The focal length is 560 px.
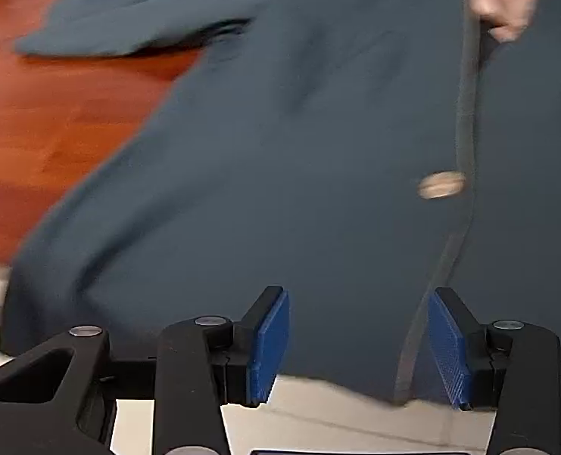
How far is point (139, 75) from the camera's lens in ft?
1.779

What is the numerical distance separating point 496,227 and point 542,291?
0.049 meters

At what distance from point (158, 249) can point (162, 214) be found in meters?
0.028

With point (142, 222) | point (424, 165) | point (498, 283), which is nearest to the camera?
point (498, 283)

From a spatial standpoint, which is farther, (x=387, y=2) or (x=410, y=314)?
(x=387, y=2)

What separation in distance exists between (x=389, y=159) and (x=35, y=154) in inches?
14.42

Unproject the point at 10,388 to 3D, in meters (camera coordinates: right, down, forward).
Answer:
(-0.043, 0.026, 0.079)

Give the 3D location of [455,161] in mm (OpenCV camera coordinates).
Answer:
(110, -41, 341)

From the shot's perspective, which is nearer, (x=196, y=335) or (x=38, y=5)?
(x=196, y=335)

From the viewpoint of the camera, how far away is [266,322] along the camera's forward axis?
10.7 centimetres

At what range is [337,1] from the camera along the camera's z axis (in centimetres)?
47.0

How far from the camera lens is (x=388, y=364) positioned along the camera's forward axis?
0.959 feet

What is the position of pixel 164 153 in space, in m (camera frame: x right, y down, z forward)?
(-0.094, -0.058, 0.444)

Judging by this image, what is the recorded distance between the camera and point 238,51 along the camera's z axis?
48.0cm

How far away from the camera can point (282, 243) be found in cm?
35.7

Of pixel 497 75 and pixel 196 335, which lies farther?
pixel 497 75

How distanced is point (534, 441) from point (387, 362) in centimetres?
24.0

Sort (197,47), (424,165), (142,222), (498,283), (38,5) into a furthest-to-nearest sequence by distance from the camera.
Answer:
(38,5), (197,47), (142,222), (424,165), (498,283)

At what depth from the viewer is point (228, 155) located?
41.8 centimetres

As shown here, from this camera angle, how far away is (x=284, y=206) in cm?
37.3

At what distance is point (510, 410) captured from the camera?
0.067 m

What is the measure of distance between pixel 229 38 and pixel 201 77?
1.98 inches

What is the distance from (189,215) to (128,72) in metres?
0.236
